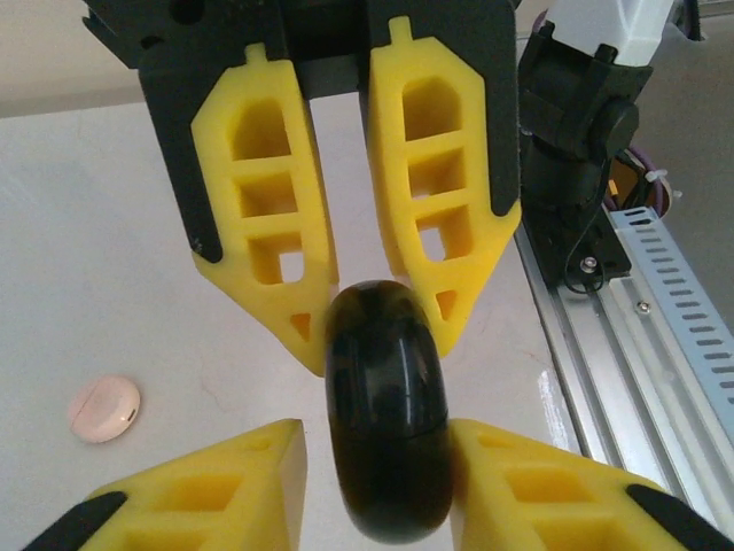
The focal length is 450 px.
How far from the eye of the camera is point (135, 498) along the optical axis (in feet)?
0.201

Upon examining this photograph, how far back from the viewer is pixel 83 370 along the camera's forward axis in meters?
0.363

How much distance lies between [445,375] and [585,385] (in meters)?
0.099

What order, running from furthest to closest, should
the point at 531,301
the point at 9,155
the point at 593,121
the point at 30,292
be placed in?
the point at 9,155 > the point at 30,292 > the point at 531,301 > the point at 593,121

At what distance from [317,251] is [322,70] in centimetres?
5.5

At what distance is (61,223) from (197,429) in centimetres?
29.7

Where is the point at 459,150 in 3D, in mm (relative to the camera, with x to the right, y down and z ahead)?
(17, -23, 84)

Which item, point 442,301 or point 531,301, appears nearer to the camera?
point 442,301

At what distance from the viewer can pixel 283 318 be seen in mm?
90

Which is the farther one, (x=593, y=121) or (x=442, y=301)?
(x=593, y=121)

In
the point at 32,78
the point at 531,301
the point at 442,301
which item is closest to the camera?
the point at 442,301

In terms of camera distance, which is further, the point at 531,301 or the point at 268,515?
the point at 531,301

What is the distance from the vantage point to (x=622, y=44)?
27.4cm

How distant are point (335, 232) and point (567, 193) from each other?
20.5 cm

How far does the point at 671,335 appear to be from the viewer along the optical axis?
33.4 centimetres

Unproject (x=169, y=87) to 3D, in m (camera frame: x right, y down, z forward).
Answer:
(-0.034, -0.031, 0.076)

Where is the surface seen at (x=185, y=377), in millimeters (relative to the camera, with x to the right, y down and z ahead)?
(-143, 81, 351)

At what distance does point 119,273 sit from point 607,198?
0.463 metres

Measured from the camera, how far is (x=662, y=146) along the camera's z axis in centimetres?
46.0

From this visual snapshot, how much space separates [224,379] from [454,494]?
30.1 cm

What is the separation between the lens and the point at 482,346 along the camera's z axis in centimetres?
34.4

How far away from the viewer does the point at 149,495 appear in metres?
0.062

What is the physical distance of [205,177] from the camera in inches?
3.17
